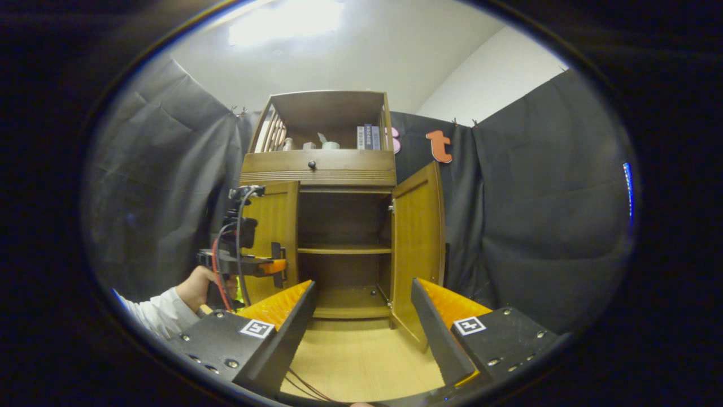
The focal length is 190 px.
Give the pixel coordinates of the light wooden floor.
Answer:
(361, 362)

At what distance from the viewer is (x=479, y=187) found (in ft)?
3.68

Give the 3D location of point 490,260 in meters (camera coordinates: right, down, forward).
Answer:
(0.838, 0.391, 0.932)

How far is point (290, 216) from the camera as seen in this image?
0.38 metres

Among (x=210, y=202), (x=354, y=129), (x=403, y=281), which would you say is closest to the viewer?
(x=403, y=281)

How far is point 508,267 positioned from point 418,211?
0.91 m

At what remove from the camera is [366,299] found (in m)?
0.73

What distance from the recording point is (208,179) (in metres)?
0.63

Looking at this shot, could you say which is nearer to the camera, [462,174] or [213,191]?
[213,191]

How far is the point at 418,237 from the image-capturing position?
0.42 metres

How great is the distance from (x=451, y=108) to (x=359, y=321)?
2.49 meters

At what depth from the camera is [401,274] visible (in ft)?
1.71

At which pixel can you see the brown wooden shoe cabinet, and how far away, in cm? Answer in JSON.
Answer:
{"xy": [318, 169], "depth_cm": 57.9}

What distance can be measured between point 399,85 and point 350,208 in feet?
7.97

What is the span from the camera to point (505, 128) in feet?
2.90

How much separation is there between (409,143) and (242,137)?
44.71 inches

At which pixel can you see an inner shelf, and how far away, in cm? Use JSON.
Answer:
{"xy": [344, 249], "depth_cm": 59.6}

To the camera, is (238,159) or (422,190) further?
(238,159)

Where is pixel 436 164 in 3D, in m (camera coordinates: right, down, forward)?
(0.154, -0.102, 0.343)

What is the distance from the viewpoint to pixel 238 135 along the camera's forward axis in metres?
0.89
